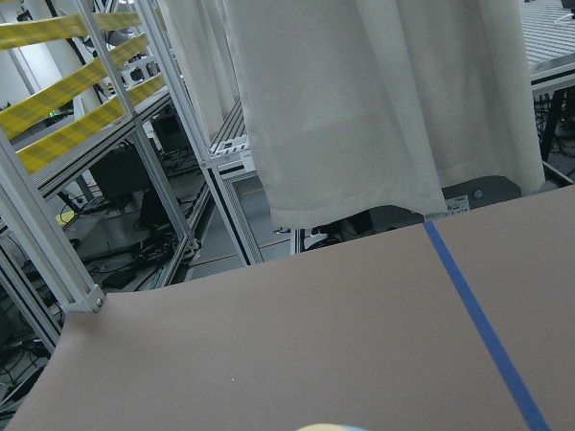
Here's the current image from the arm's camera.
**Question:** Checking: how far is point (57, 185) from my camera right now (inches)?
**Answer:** 60.5

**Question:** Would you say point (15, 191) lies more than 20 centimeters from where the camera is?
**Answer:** Yes

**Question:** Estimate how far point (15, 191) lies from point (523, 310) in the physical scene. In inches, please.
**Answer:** 18.3

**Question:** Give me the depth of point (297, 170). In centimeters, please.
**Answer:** 104.9

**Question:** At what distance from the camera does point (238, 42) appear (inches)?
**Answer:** 37.1

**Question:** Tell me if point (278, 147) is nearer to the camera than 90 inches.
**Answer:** Yes

